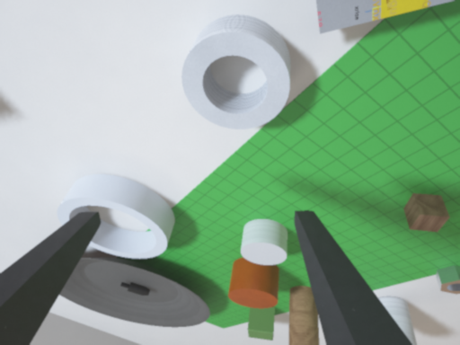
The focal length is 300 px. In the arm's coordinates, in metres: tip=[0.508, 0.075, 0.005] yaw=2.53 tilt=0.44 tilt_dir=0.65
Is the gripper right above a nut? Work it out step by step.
Nut: pixel (448, 278)
Going straight down, the gripper lands at: (223, 118)
Offset right in the picture ~ 0.192 m
Offset up in the picture ~ -0.161 m
Picture right, in the arm's axes = (cos(yaw), sin(yaw)) = (cos(2.53), sin(2.53)) = (-0.819, 0.574)
Picture up, in the arm's axes = (-sin(yaw), cos(yaw)) = (-0.574, -0.819)
Move = offset right * picture right + offset up * picture up = 0.192 * (-0.819, 0.574) + (-0.161) * (-0.574, -0.819) = (-0.065, 0.242) m
Target = tip + move = (0.508, 0.075) + (-0.065, 0.242) = (0.443, 0.317) m
Distance to move = sqrt((-0.065)**2 + 0.242**2) = 0.251 m
Lined up (within 0.02 m)? 0.251 >= 0.02, so no
